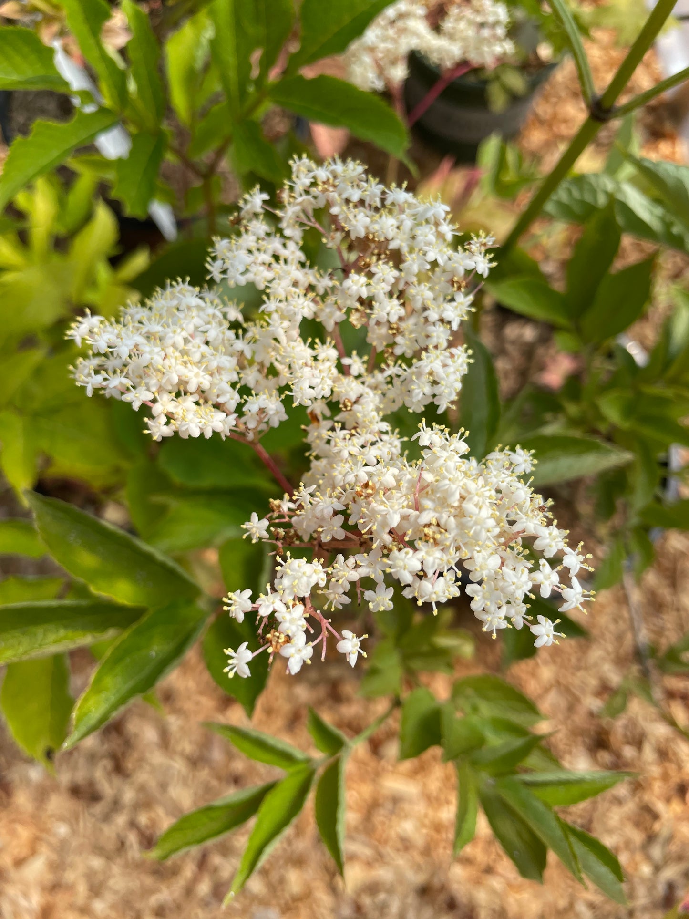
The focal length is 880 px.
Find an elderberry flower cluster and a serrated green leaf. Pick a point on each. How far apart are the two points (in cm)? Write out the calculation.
Elderberry flower cluster: at (271, 345), depth ≈ 20.3 cm
Serrated green leaf: at (108, 555), depth ≈ 22.0 cm
Offset in the image plane ≈ 6.5 cm
Depth offset = 22.0 - 20.3 = 1.7 cm
Total distance = sqrt(offset in the image plane^2 + depth offset^2) = sqrt(6.5^2 + 1.7^2) = 6.7 cm
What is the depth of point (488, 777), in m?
0.23
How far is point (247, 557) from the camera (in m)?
0.23
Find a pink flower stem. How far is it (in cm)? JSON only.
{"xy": [266, 461], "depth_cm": 21.6}
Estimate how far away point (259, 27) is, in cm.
22.0
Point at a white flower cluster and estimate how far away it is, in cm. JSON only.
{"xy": [349, 412], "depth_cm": 20.0}
